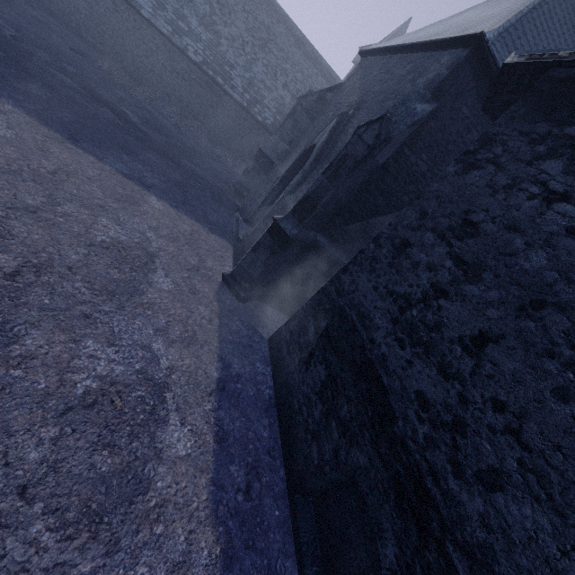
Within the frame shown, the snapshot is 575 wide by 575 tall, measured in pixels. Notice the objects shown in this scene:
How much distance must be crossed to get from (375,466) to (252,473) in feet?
6.48

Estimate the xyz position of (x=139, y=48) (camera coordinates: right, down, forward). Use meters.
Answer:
(-8.27, -13.34, 16.08)

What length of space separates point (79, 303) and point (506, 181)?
6833 millimetres

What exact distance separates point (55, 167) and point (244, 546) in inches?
321

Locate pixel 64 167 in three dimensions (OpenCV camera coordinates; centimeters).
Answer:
(-520, -279, 669)

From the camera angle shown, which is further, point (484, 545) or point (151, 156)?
point (151, 156)

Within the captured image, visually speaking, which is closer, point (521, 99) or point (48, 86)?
point (521, 99)

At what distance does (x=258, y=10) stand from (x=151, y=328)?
24.2 metres

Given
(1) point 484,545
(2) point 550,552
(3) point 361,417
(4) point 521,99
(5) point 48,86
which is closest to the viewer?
(2) point 550,552

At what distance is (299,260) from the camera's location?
8.05 metres

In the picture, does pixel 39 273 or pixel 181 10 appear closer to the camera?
pixel 39 273

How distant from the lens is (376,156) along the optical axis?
640cm

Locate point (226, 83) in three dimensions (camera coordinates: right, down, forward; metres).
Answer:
(-3.71, -12.51, 17.59)

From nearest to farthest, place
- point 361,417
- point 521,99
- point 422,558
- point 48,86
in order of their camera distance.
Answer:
1. point 422,558
2. point 361,417
3. point 521,99
4. point 48,86

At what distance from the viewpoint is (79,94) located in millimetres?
9992

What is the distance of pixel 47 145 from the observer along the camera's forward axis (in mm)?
6840

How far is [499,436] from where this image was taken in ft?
9.73

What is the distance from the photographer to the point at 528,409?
2877 millimetres

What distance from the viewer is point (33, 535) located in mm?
2682

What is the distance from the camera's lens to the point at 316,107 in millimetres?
11844

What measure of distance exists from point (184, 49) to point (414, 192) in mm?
16669

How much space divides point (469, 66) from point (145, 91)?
49.1ft

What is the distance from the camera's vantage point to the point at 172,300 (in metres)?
6.06
